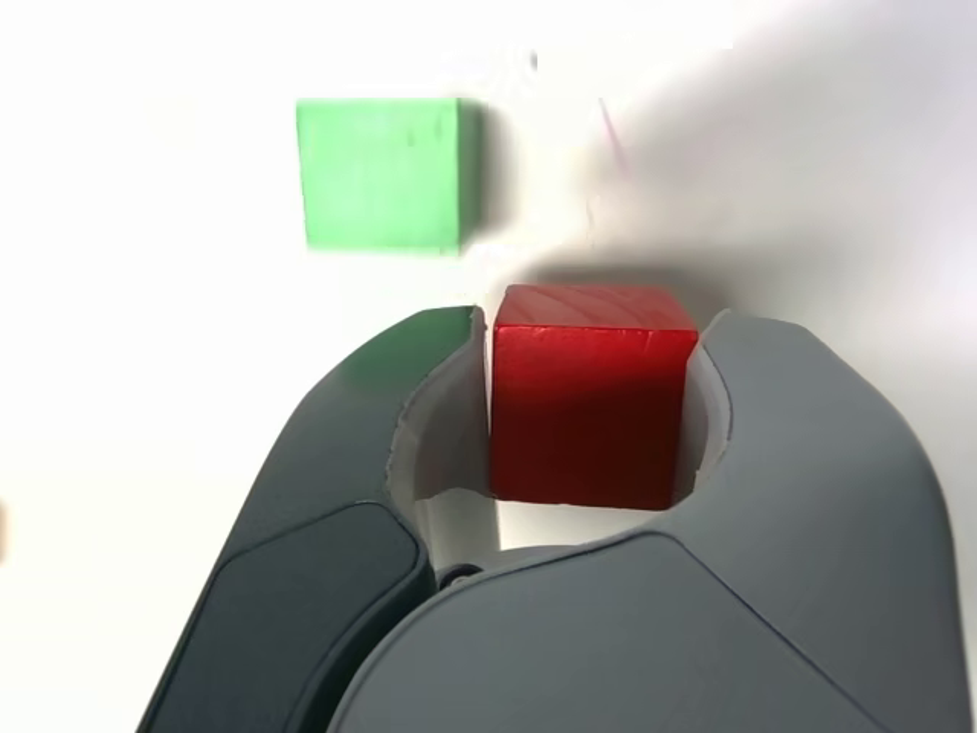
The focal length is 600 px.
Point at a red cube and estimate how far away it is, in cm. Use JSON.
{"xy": [588, 359], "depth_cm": 11.3}
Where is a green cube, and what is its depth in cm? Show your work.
Pixel: (388, 164)
Edge pixels: (386, 101), (386, 251)
Span in the image = 251 - 101 = 150 px
Real span ≈ 3.5 cm
Distance from the camera = focal length × real span / span in the image = 600 × 3.5 / 150 = 14.0 cm
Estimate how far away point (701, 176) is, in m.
0.171
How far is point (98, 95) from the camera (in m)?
0.183
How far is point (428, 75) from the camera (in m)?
0.170
